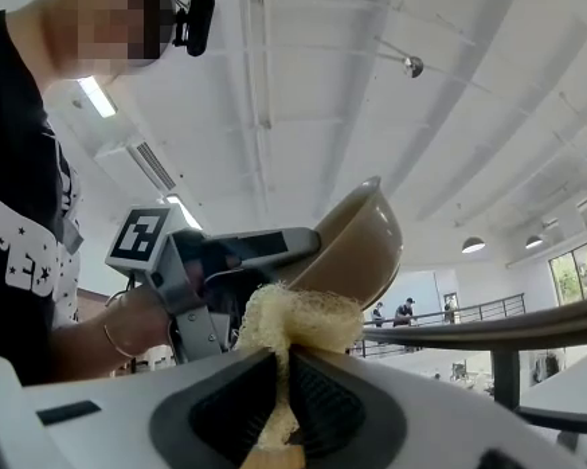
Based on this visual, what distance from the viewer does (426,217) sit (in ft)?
15.64

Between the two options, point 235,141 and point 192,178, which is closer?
point 235,141

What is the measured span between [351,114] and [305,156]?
102.8 cm

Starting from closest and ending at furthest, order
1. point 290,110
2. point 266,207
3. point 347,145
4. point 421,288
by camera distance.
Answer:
point 290,110
point 347,145
point 266,207
point 421,288

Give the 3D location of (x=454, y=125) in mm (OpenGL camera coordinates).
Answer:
(2665, 1828, -2665)

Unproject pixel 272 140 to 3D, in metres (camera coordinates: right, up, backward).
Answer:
(-0.320, 1.453, -2.973)

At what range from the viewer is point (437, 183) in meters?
3.90

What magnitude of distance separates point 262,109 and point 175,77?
1129mm

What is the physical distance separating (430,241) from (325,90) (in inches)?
181.64

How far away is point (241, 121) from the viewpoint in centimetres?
245.6

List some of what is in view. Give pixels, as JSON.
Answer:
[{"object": "bowl", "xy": [359, 238]}]

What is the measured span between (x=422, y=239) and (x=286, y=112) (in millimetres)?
4619

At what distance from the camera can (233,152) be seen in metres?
3.03

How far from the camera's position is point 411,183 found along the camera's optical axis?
3.91m

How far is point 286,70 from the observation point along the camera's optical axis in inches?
81.17

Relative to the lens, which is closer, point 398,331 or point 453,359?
point 398,331

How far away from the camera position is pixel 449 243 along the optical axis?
4836mm

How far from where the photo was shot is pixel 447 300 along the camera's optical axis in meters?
4.89
